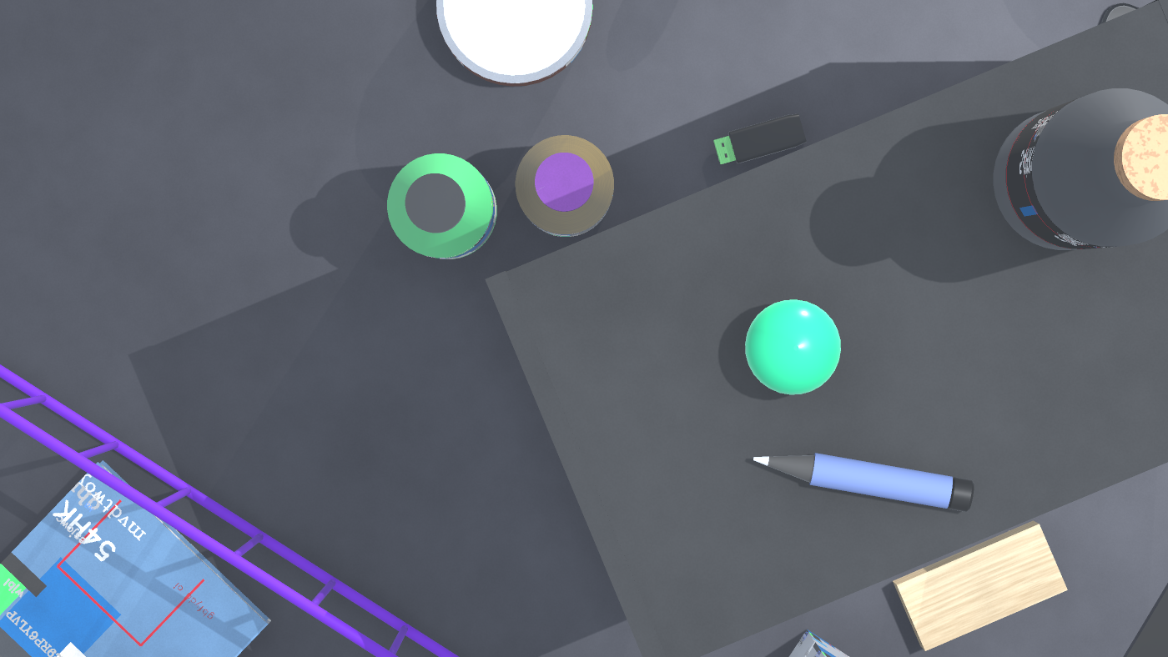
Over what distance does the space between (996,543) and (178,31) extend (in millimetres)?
532

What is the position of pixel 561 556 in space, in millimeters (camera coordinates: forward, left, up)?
(1752, 13, -127)

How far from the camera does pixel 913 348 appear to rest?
1.338 metres

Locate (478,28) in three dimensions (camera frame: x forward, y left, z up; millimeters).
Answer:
(1713, 57, 163)

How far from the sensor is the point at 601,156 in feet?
5.401

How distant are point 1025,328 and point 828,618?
1.468 ft

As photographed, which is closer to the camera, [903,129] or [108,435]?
[903,129]

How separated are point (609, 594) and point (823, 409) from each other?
438 millimetres

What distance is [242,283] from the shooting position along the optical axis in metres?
1.750

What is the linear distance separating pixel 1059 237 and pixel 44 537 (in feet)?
2.295

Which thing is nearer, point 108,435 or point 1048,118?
point 1048,118

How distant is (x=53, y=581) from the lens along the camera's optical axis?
5.684 feet

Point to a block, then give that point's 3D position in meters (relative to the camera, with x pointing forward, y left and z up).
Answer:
(979,585), at (1.729, -0.217, -0.141)

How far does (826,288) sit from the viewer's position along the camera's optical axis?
1.338 metres

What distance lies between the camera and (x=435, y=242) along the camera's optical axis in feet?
5.318

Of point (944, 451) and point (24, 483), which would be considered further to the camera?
point (24, 483)

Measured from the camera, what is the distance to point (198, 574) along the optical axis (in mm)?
1732

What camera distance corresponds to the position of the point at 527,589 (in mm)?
1752
